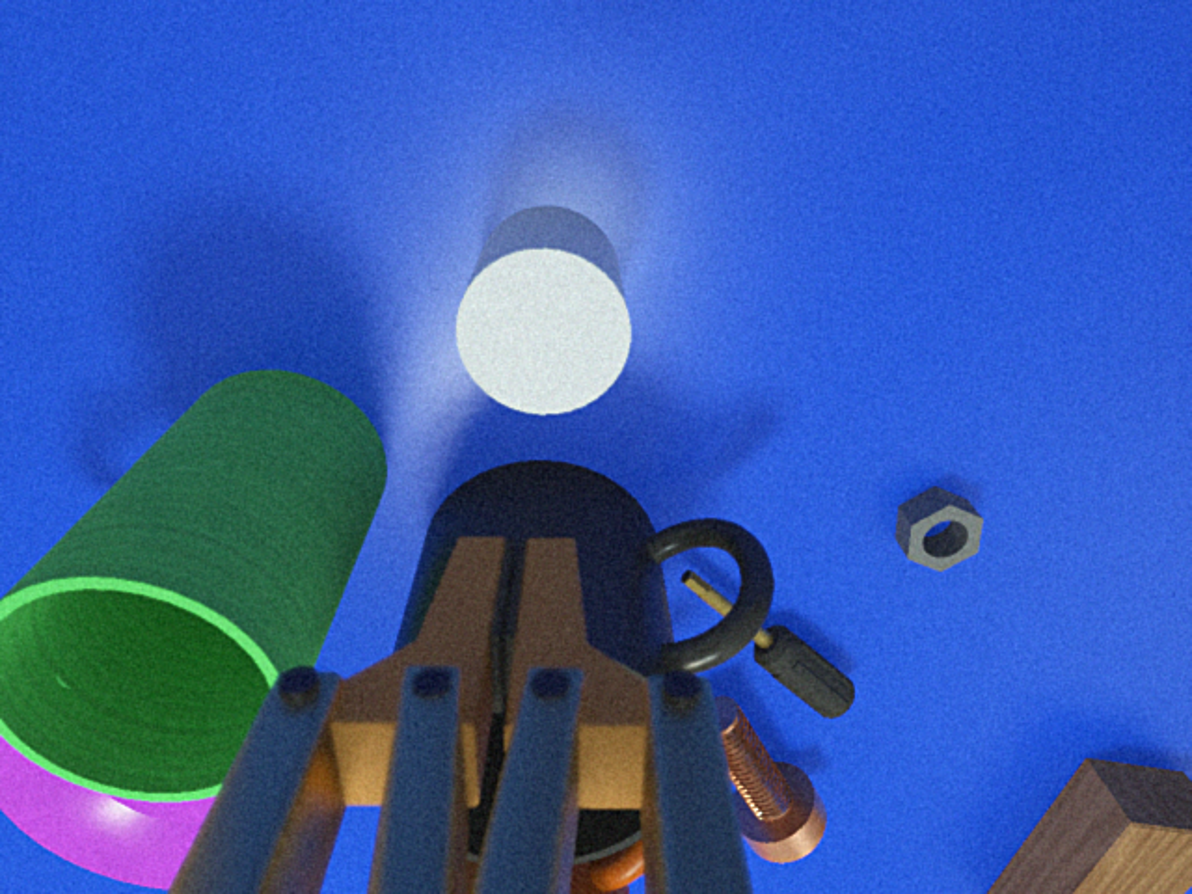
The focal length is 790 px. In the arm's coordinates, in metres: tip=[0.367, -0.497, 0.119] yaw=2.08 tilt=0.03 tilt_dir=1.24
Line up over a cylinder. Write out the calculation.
Cylinder: pixel (544, 311)
Spot straight below the gripper: (539, 353)
Offset right in the picture ≈ 0.001 m
Offset up in the picture ≈ 0.011 m
Picture right, in the arm's axes = (cos(yaw), sin(yaw)) = (cos(2.08), sin(2.08)) = (-0.487, 0.873)
Picture up, in the arm's axes = (-sin(yaw), cos(yaw)) = (-0.873, -0.487)
Move = offset right × picture right + offset up × picture up = 0.001 × (-0.487, 0.873) + 0.011 × (-0.873, -0.487) = (-0.010, -0.004) m
Target = tip + move = (0.367, -0.497) + (-0.010, -0.004) = (0.357, -0.501) m
Length of the move = √((-0.010)² + (-0.004)²) = 0.011 m
Lined up before moving (within 0.02 m)? 0.011 < 0.02, so yes
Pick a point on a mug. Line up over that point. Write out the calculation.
Mug: pixel (213, 546)
Spot straight below the gripper: (539, 353)
Offset right in the picture ≈ -0.074 m
Offset up in the picture ≈ -0.032 m
Picture right, in the arm's axes = (cos(yaw), sin(yaw)) = (cos(2.08), sin(2.08)) = (-0.487, 0.873)
Picture up, in the arm's axes = (-sin(yaw), cos(yaw)) = (-0.873, -0.487)
Move = offset right × picture right + offset up × picture up = -0.074 × (-0.487, 0.873) + (-0.032) × (-0.873, -0.487) = (0.064, -0.049) m
Target = tip + move = (0.367, -0.497) + (0.064, -0.049) = (0.431, -0.546) m
Length of the move = √(0.064² + (-0.049)²) = 0.081 m
Lined up before moving (within 0.02 m)? 0.081 ≥ 0.02, so no
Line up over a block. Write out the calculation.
Block: pixel (1109, 835)
Spot straight below the gripper: (539, 353)
Offset right in the picture ≈ 0.242 m
Offset up in the picture ≈ -0.229 m
Picture right, in the arm's axes = (cos(yaw), sin(yaw)) = (cos(2.08), sin(2.08)) = (-0.487, 0.873)
Picture up, in the arm's axes = (-sin(yaw), cos(yaw)) = (-0.873, -0.487)
Move = offset right × picture right + offset up × picture up = 0.242 × (-0.487, 0.873) + (-0.229) × (-0.873, -0.487) = (0.082, 0.323) m
Target = tip + move = (0.367, -0.497) + (0.082, 0.323) = (0.449, -0.174) m
Length of the move = √(0.082² + 0.323²) = 0.333 m
Lined up before moving (within 0.02 m)? 0.333 ≥ 0.02, so no
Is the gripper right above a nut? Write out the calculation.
Nut: pixel (948, 539)
Spot straight below the gripper: (539, 353)
Offset right in the picture ≈ 0.150 m
Offset up in the picture ≈ -0.092 m
Picture right, in the arm's axes = (cos(yaw), sin(yaw)) = (cos(2.08), sin(2.08)) = (-0.487, 0.873)
Picture up, in the arm's axes = (-sin(yaw), cos(yaw)) = (-0.873, -0.487)
Move = offset right × picture right + offset up × picture up = 0.150 × (-0.487, 0.873) + (-0.092) × (-0.873, -0.487) = (0.007, 0.176) m
Target = tip + move = (0.367, -0.497) + (0.007, 0.176) = (0.374, -0.321) m
Length of the move = √(0.007² + 0.176²) = 0.176 m
Lined up (within 0.02 m)? 0.176 ≥ 0.02, so no
